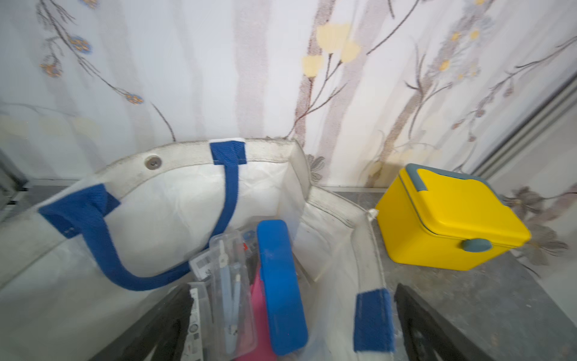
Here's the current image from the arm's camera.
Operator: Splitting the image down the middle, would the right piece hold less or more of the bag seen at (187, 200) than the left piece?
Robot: less
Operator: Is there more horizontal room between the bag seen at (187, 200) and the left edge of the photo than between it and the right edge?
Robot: no
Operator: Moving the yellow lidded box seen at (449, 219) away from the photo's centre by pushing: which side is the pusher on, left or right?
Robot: left
